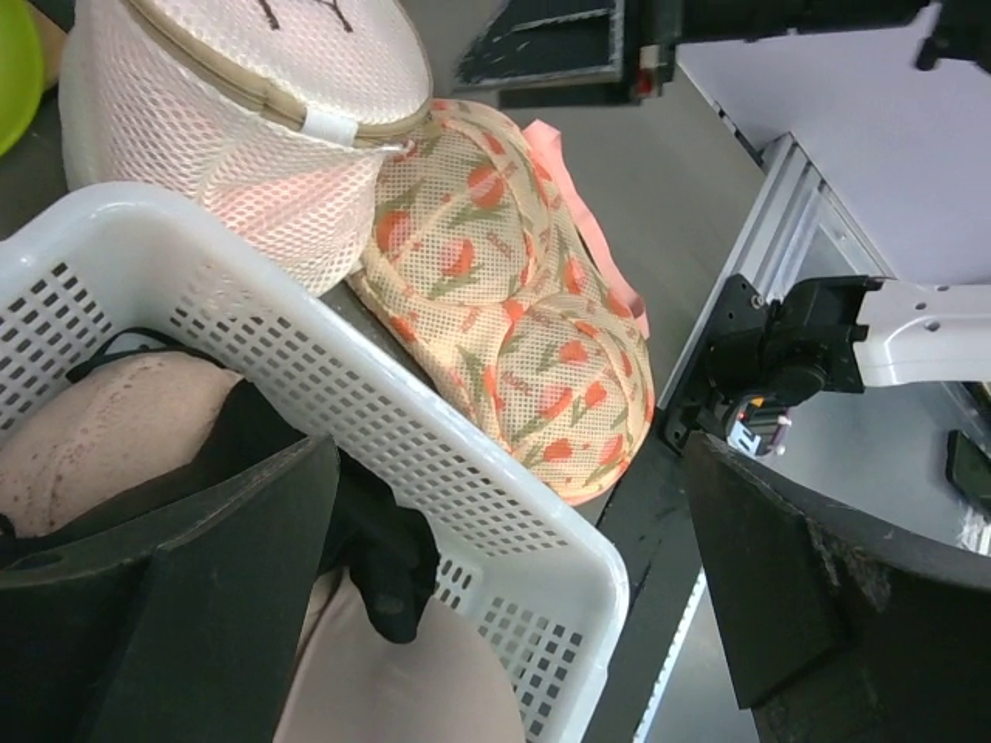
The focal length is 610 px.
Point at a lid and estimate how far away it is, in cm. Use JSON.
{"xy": [335, 70], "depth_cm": 25.7}
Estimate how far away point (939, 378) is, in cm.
41.6
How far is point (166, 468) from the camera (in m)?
0.261
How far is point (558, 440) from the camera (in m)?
0.424
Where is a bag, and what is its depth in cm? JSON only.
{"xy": [267, 109], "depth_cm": 23.2}
